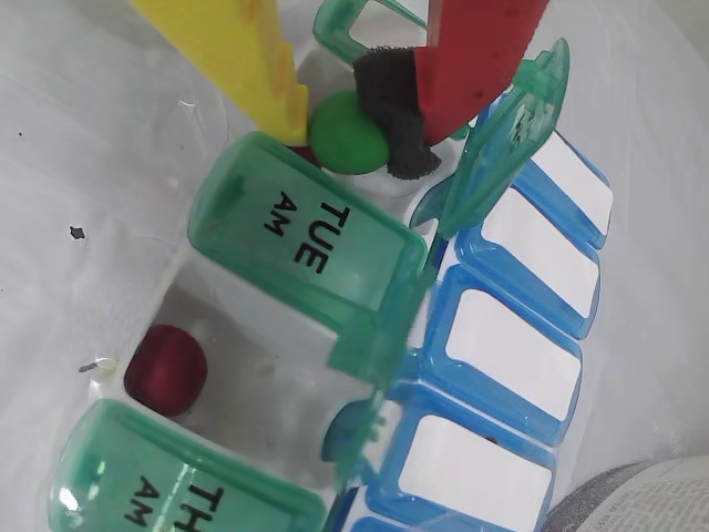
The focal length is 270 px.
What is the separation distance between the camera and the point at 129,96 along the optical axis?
4.09 inches

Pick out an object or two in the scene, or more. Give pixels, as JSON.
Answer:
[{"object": "dark red ball", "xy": [165, 370]}, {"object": "shut TUE lid", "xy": [300, 234]}, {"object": "bright green medicine ball", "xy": [350, 143]}]

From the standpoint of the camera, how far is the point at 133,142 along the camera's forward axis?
0.339ft

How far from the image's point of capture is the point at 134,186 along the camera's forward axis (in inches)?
4.02

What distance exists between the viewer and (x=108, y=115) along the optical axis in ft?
0.333

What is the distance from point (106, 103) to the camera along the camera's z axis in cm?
10.2

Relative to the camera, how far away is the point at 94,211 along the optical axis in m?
0.098
